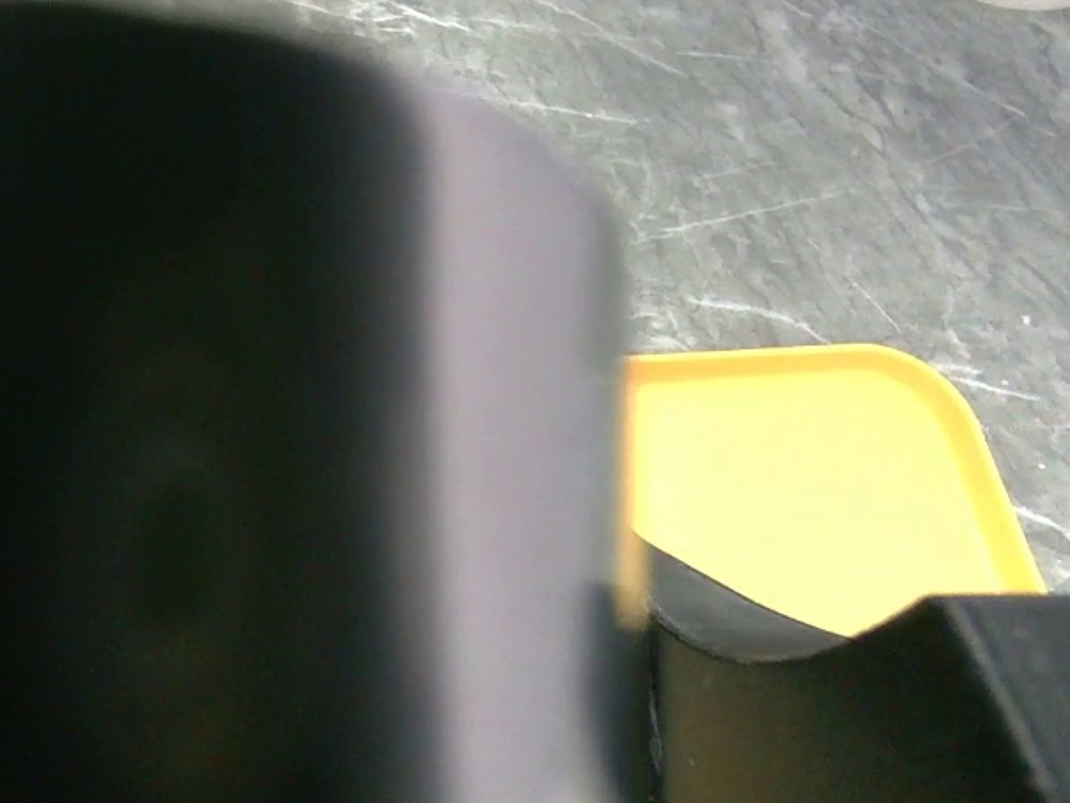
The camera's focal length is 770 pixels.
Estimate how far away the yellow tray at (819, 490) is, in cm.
26.5
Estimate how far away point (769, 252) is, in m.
0.31
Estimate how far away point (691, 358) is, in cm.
27.8
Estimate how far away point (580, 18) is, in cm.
36.9
